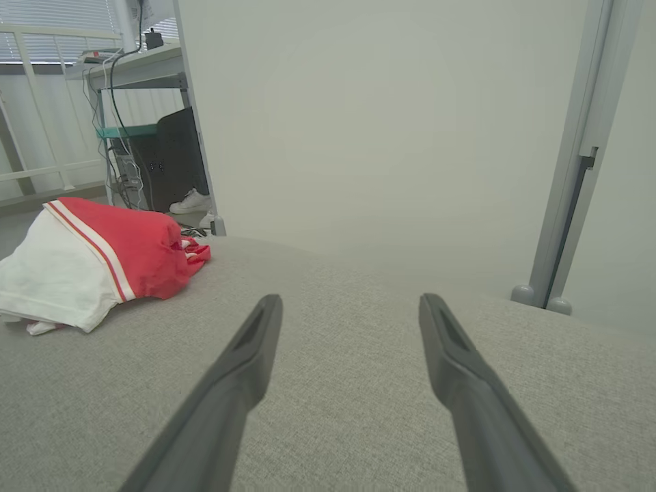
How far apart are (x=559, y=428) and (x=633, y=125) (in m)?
0.487

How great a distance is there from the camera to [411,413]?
0.211 meters

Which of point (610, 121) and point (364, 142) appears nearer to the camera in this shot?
point (610, 121)

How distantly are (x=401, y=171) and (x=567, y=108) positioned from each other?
0.301 m

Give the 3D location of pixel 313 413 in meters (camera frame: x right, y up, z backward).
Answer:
(-0.010, -0.111, -0.216)

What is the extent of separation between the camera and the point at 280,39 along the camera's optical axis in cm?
79.5

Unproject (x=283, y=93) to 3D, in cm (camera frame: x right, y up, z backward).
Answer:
(-10.4, 36.2, -84.0)

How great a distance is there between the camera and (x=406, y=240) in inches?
29.69

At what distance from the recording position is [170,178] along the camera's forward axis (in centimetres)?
186.1

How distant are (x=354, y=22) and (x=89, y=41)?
8.557 ft

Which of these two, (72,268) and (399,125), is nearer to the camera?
(72,268)

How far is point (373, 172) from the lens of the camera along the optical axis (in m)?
0.755

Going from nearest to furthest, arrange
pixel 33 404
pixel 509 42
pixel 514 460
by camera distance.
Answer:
pixel 514 460 < pixel 33 404 < pixel 509 42

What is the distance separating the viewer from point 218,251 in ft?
1.745

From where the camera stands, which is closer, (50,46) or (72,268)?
(72,268)

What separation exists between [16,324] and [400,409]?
0.413m

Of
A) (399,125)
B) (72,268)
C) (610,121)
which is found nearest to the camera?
(72,268)

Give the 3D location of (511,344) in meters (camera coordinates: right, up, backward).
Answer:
(0.158, -0.085, -0.275)

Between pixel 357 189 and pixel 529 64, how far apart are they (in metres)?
0.396

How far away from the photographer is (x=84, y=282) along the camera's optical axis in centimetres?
34.9

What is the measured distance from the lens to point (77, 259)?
0.359 metres

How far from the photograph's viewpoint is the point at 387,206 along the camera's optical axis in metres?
0.758

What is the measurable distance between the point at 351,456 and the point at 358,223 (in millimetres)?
664
